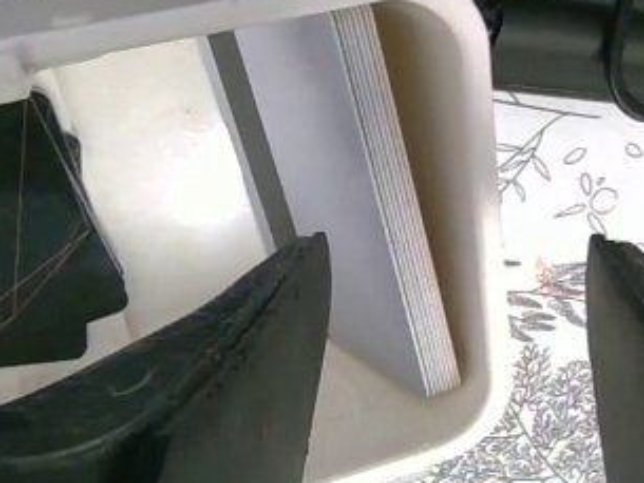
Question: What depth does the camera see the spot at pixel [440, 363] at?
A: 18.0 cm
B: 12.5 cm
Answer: A

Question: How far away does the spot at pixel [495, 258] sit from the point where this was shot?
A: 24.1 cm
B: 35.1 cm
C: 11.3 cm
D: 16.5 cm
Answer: D

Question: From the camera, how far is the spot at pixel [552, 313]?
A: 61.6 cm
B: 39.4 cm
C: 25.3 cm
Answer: C

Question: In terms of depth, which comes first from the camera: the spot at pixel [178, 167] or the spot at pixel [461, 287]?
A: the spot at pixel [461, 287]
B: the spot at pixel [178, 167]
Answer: A

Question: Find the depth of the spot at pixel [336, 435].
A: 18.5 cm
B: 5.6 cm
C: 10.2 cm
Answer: A

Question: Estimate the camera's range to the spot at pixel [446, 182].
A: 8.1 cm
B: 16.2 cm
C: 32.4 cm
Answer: B

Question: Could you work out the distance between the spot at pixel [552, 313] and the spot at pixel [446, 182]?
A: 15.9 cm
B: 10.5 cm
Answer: B

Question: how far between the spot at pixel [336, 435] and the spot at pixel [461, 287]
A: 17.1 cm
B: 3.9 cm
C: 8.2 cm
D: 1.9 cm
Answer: B

